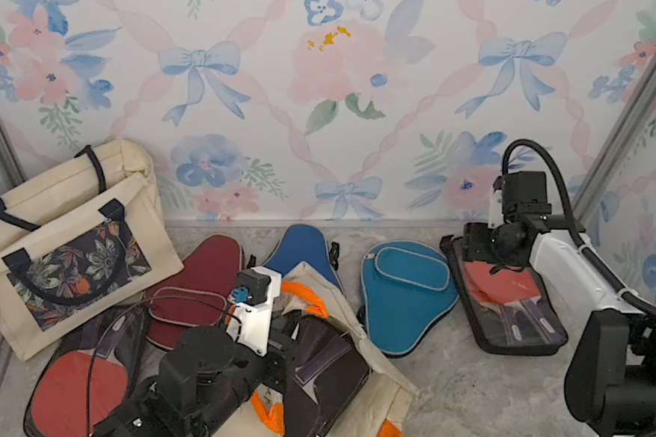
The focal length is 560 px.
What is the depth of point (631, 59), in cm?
97.1
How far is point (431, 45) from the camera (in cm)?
95.6
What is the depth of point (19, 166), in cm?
112.8
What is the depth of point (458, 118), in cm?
106.3
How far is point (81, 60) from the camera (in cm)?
96.9
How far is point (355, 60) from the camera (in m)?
0.98
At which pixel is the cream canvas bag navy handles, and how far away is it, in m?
(40, 257), 0.957 m
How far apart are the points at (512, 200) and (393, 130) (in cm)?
32.8
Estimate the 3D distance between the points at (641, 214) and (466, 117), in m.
0.37
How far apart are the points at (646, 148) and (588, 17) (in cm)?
28.3
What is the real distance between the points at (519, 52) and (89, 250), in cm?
83.8
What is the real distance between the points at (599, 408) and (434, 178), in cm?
68.7
